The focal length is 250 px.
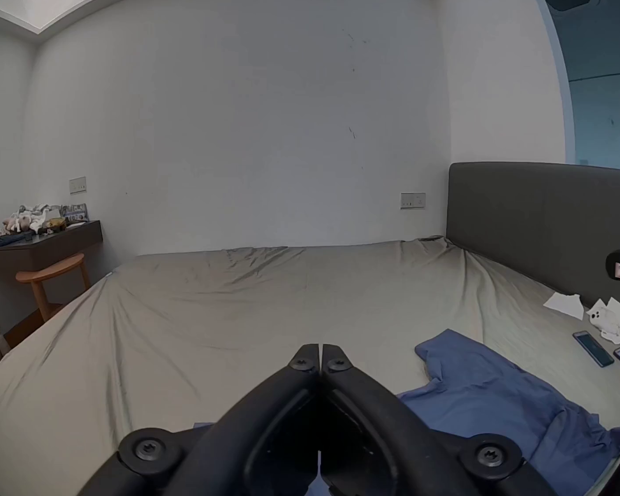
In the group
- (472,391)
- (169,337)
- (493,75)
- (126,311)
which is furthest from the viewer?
(493,75)

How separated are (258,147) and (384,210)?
808 millimetres

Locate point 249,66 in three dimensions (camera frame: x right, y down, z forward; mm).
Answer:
(-351, -996, 1125)

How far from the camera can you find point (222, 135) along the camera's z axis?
48.11 inches

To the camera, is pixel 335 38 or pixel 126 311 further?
pixel 335 38

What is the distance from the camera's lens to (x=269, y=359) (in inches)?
21.73

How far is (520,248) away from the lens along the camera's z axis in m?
0.856

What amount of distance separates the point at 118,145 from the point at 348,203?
1.452 meters

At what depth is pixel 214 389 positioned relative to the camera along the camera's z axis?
45.0 cm

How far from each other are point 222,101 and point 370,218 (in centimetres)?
108.1

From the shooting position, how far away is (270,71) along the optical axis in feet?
3.761

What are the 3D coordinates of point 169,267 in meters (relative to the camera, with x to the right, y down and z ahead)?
(-0.705, 0.103, 1.138)

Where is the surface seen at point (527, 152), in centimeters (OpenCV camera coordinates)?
(98.5, -42.8, 79.4)

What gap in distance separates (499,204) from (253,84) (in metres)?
1.427

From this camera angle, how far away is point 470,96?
1082mm

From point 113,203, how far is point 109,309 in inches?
34.11

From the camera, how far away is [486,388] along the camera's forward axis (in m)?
0.379

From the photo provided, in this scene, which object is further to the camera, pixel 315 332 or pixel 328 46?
pixel 328 46

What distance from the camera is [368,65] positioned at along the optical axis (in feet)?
3.879

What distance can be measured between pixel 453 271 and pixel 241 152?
1209 mm

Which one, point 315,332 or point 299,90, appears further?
point 299,90

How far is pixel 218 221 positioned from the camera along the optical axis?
1349mm

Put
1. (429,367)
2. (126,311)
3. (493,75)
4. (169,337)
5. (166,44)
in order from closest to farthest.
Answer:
(429,367) < (169,337) < (126,311) < (493,75) < (166,44)
